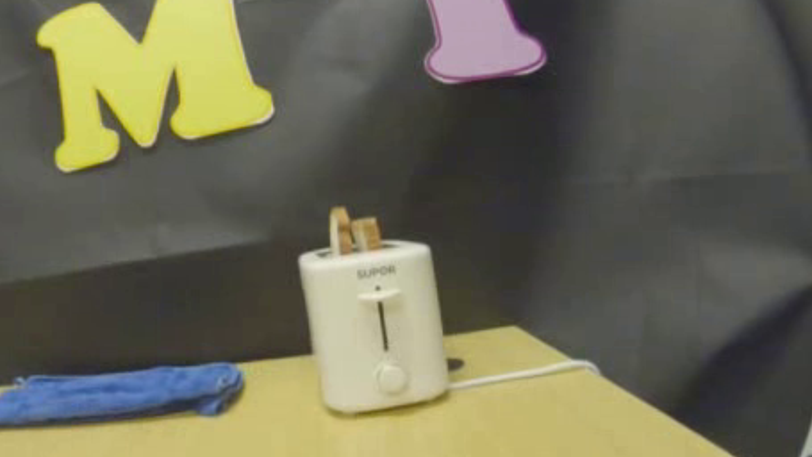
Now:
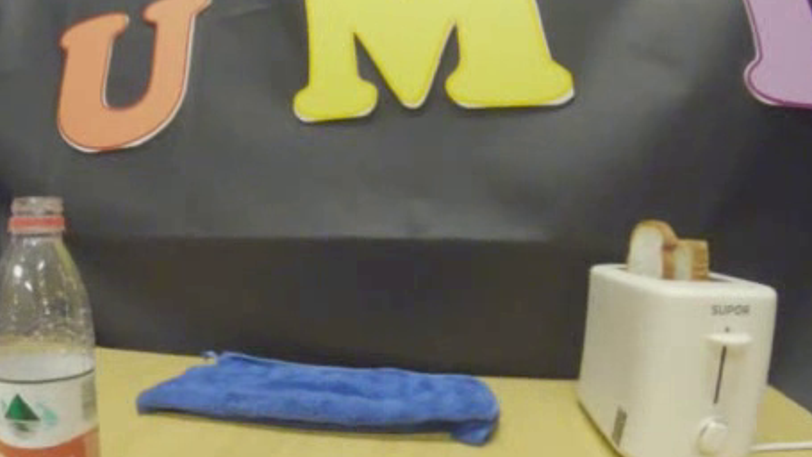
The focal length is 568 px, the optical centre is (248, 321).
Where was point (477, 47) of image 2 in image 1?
[193, 84]
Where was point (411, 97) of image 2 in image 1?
[145, 137]
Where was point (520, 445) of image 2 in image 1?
[252, 411]
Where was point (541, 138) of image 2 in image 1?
[252, 153]
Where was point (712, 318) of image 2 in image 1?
[360, 281]
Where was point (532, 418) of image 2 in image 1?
[272, 388]
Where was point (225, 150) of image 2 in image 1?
[7, 206]
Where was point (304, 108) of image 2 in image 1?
[63, 160]
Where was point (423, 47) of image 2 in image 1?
[151, 91]
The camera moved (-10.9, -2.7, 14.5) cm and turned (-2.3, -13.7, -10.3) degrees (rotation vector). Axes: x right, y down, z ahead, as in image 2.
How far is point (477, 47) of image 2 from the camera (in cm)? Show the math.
Same point in image 1: (193, 84)
Lens distortion: too large to triangulate
Depth ≈ 57.0 cm
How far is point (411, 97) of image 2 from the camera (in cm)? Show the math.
Same point in image 1: (145, 137)
Lens distortion: too large to triangulate
Depth ≈ 63.1 cm
